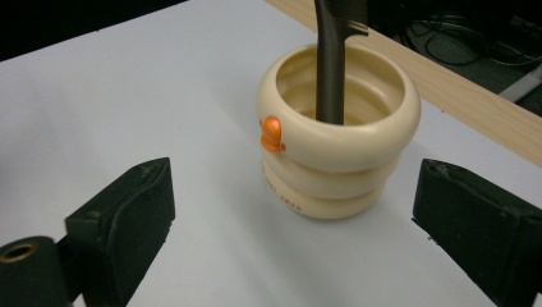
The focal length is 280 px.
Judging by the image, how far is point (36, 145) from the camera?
0.910ft

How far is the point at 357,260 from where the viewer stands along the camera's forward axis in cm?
19.9

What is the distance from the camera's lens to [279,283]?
19.2 centimetres

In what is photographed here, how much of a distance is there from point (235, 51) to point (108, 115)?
0.172m

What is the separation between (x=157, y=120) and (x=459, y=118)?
329 mm

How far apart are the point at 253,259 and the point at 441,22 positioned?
186.7cm

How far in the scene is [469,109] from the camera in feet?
1.028

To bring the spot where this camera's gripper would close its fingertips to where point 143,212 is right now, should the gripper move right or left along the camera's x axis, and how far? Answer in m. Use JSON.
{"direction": "left", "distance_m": 0.041}

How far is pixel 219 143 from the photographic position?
10.63 inches

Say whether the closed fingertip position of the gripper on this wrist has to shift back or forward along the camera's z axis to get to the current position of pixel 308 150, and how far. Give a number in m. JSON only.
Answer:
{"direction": "forward", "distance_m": 0.040}

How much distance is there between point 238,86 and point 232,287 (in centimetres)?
21.4

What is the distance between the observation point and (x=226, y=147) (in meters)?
0.267

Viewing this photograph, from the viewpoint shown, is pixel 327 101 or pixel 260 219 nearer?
pixel 327 101

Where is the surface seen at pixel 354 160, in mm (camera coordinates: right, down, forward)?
(46, 4, 151)

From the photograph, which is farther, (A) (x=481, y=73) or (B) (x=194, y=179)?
(A) (x=481, y=73)

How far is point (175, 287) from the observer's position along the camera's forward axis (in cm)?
19.3

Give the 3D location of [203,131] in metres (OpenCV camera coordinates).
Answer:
(-0.067, -0.023, 0.281)

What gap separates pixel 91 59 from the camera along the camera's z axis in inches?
14.27

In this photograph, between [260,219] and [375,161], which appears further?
[260,219]

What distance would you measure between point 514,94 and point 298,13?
1.223 metres

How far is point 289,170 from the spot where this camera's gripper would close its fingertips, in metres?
0.066

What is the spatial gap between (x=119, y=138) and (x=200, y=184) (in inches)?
4.18

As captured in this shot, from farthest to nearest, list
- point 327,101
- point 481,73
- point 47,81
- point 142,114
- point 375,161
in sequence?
point 481,73 → point 47,81 → point 142,114 → point 327,101 → point 375,161

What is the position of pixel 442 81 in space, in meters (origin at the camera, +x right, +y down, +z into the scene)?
(0.216, -0.091, 0.344)

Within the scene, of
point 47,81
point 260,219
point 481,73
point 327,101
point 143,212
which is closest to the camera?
point 143,212

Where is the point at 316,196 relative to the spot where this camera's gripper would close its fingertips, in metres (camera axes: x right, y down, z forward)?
(0.022, 0.020, 0.074)

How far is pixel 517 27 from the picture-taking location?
57.46 inches
